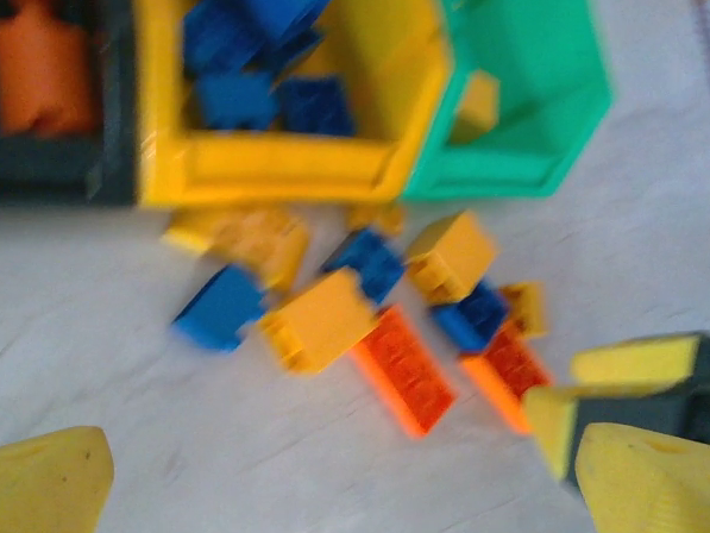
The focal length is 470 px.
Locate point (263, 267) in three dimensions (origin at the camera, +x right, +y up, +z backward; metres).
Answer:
(-0.041, 0.000, -0.205)

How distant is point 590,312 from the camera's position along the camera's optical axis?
0.345 metres

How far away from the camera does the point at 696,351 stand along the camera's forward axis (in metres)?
0.239

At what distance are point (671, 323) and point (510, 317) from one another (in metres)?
0.212

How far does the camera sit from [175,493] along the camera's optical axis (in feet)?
0.619

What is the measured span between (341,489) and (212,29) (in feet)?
0.732

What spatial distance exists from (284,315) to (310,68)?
0.139 meters

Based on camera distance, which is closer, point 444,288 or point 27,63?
point 27,63

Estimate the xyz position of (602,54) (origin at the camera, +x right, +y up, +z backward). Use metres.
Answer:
(0.136, 0.117, -0.260)

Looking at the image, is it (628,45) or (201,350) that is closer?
(201,350)

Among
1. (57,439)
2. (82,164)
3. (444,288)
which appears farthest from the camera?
(444,288)

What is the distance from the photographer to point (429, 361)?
0.248 meters

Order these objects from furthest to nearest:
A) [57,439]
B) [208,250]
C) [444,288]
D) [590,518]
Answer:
[590,518], [444,288], [208,250], [57,439]

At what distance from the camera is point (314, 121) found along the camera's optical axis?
0.224 metres

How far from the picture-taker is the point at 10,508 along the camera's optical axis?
0.210 ft

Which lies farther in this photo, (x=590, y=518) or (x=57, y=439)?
(x=590, y=518)

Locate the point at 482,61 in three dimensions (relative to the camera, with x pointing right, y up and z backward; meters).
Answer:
(0.086, 0.139, -0.319)

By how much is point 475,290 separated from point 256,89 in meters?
0.155

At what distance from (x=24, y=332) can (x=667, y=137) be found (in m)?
0.525

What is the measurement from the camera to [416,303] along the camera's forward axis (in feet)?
0.879

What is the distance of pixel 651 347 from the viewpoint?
251mm

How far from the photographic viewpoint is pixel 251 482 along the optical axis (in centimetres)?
20.5

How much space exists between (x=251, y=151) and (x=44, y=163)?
0.233 ft
